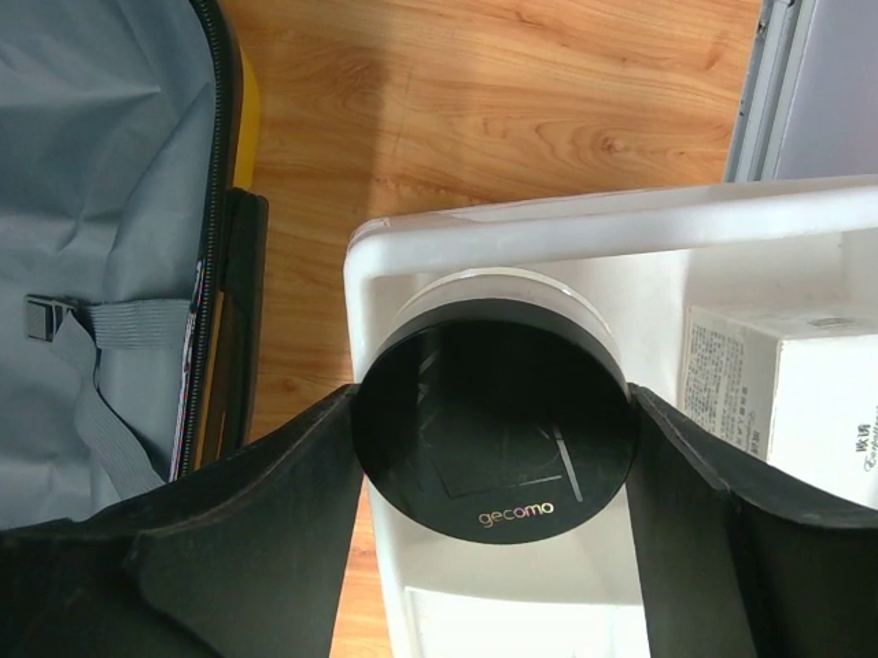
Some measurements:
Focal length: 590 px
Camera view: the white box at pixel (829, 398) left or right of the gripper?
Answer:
right
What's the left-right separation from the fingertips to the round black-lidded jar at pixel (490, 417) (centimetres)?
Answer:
0.6 cm right, approximately.
